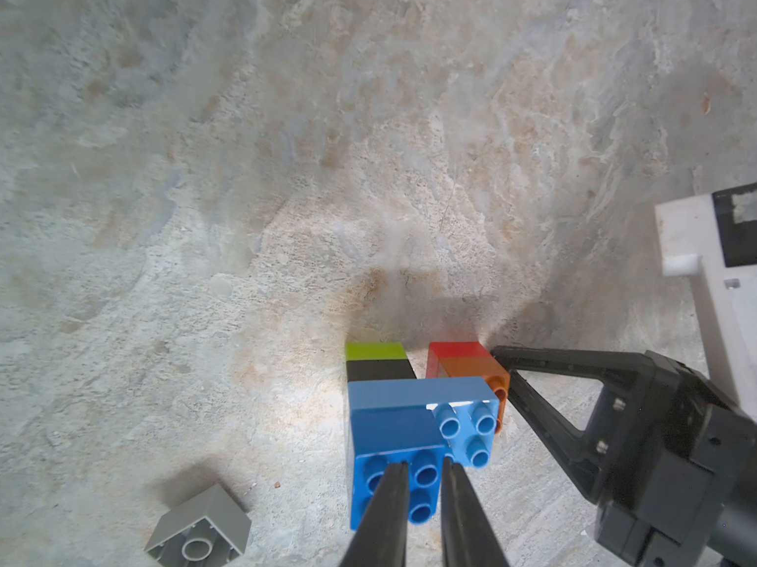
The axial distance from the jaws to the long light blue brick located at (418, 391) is 0.043 m.
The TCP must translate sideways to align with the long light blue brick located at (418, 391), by 0.003 m to the left.
